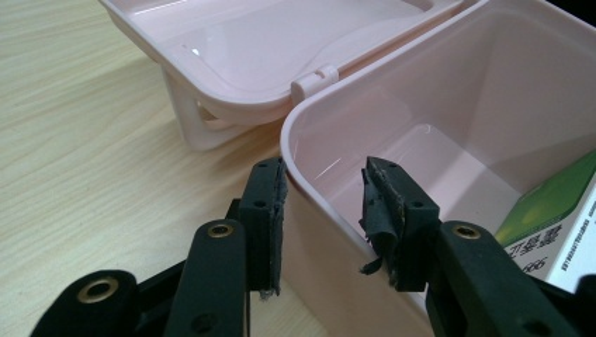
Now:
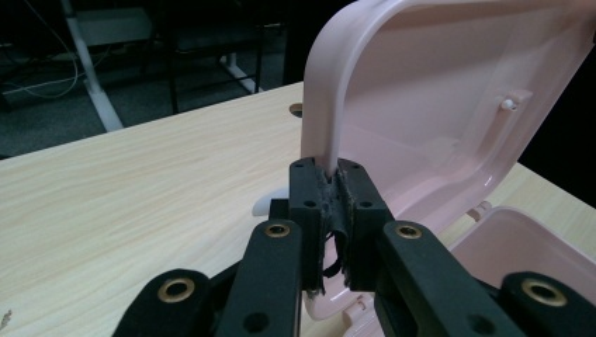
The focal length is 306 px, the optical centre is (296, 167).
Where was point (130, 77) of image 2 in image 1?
out of view
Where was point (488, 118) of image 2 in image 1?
out of view
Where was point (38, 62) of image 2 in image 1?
out of view
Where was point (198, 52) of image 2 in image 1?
out of view
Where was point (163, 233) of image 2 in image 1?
[93, 101]
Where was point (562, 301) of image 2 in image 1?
on the gripper
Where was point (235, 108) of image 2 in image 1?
out of view
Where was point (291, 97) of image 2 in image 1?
out of view
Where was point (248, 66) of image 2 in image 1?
out of view
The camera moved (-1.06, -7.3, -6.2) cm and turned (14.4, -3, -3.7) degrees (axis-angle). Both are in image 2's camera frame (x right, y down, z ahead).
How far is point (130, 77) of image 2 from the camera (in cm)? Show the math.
In image 1: out of view, so can't triangulate
Depth ≈ 168.6 cm
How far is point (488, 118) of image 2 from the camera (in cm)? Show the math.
In image 1: out of view, so can't triangulate
Depth ≈ 21.9 cm
